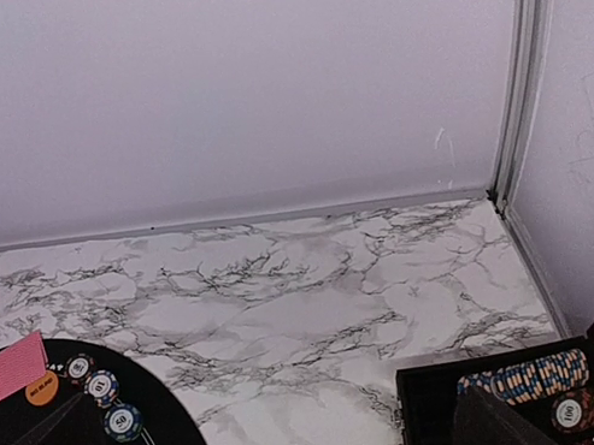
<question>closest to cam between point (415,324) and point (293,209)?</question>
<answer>point (415,324)</answer>
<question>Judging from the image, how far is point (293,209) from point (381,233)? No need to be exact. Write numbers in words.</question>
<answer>one hundred thirty-four millimetres</answer>
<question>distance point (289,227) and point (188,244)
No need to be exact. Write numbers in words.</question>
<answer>one hundred forty-three millimetres</answer>
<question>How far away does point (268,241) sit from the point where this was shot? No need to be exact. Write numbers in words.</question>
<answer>five hundred fifty-three millimetres</answer>
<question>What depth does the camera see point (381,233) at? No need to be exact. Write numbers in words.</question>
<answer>five hundred thirty-eight millimetres</answer>
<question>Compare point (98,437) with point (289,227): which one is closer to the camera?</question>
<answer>point (98,437)</answer>
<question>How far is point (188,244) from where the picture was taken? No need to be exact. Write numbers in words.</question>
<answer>five hundred sixty-seven millimetres</answer>
